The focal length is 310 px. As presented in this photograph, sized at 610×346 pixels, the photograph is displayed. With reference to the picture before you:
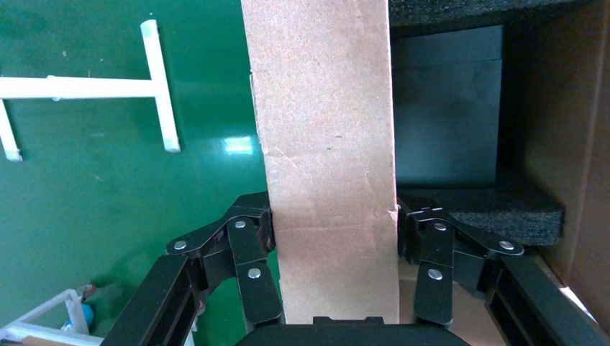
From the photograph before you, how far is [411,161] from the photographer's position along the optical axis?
1.383 ft

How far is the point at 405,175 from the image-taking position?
428 mm

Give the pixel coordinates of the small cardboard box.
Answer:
(326,145)

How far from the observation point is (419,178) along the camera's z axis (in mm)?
425
